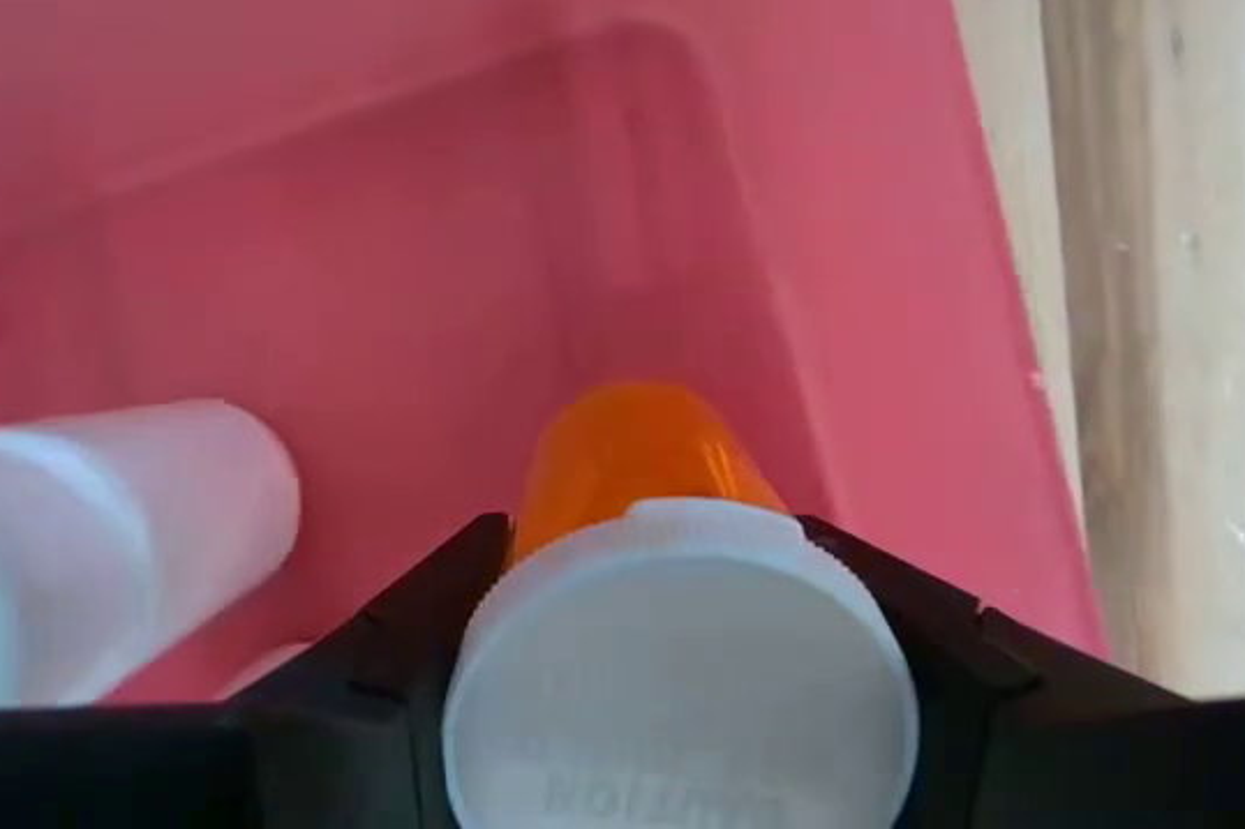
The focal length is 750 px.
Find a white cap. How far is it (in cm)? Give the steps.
Pixel: (680, 693)
Edges: (458, 663), (906, 663)
Size in the image = 906 − 458 = 448 px
Physical size ≈ 3.9 cm
Distance from the camera = focal length × physical size / size in the image = 750 × 3.9 / 448 = 6.5 cm
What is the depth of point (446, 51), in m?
0.14
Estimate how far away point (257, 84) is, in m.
0.14
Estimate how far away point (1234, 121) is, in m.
0.14
